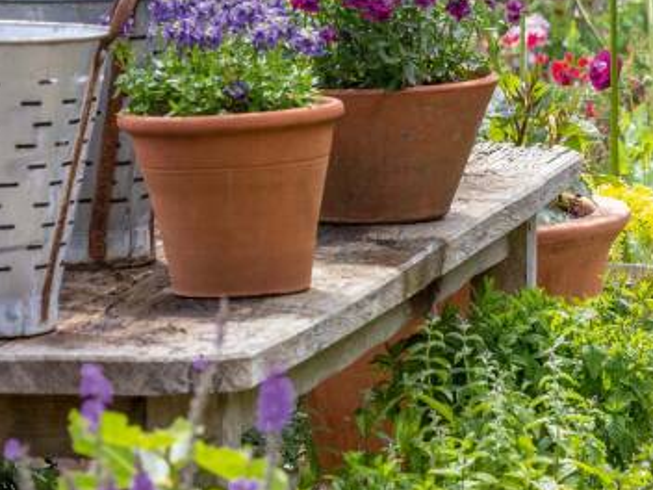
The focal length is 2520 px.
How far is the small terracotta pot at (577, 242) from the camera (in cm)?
578.9
